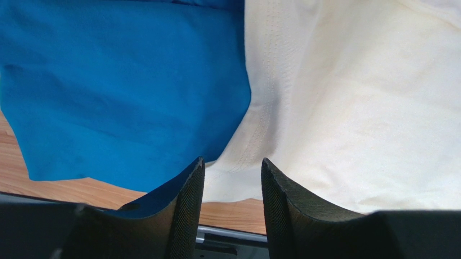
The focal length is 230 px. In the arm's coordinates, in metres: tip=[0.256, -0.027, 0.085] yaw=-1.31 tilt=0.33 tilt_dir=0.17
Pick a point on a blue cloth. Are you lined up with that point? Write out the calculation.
Blue cloth: pixel (125, 86)
Spot straight below the gripper: (231, 123)
Error right in the image ≈ -0.078 m
Error up in the image ≈ 0.032 m
Image right, in the arm's axes = (cos(yaw), sin(yaw)) = (cos(-1.31), sin(-1.31)) = (0.258, -0.966)
Image up, in the arm's axes = (-sin(yaw), cos(yaw)) = (0.966, 0.258)
Move = error right × image right + error up × image up = -0.078 × (0.258, -0.966) + 0.032 × (0.966, 0.258) = (0.011, 0.084) m
Target = tip + move = (0.256, -0.027) + (0.011, 0.084) = (0.267, 0.057) m
Length of the move = √(0.011² + 0.084²) = 0.085 m
Lined up (within 0.02 m)? 0.085 ≥ 0.02, so no
